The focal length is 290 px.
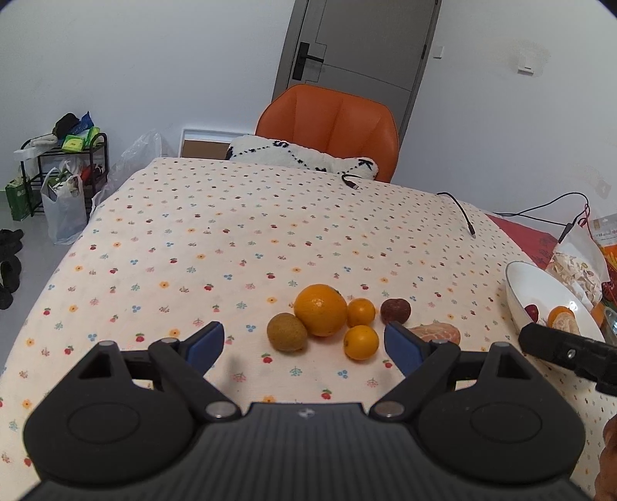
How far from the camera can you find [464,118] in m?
1.173

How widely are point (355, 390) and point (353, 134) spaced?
89.1cm

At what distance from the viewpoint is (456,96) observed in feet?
3.953

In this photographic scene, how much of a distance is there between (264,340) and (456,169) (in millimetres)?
1415

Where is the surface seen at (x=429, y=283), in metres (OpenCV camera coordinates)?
(0.136, 0.028, 0.298)

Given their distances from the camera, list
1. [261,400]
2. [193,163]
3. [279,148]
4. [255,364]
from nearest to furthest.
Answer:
1. [261,400]
2. [255,364]
3. [193,163]
4. [279,148]

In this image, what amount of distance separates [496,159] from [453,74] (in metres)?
0.613

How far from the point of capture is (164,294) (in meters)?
0.203

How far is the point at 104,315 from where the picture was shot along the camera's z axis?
17.0 centimetres

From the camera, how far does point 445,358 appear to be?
0.274ft

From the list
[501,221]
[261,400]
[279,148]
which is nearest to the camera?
[261,400]

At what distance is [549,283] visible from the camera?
31.3 centimetres

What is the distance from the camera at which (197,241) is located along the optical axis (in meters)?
0.269

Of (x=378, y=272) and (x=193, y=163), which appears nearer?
(x=378, y=272)

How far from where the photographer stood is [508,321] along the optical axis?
0.271 metres

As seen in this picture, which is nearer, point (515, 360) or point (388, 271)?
point (515, 360)

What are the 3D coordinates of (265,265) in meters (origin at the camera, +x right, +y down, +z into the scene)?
(-0.038, 0.007, 0.262)

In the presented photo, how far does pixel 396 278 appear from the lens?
29.1cm

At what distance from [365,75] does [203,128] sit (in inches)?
39.63

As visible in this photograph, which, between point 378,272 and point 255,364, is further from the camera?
point 378,272

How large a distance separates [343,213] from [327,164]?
20.44 inches

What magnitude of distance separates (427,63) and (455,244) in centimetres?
166.0

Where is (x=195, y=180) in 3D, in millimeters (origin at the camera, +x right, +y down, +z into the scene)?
(-161, -111, 384)
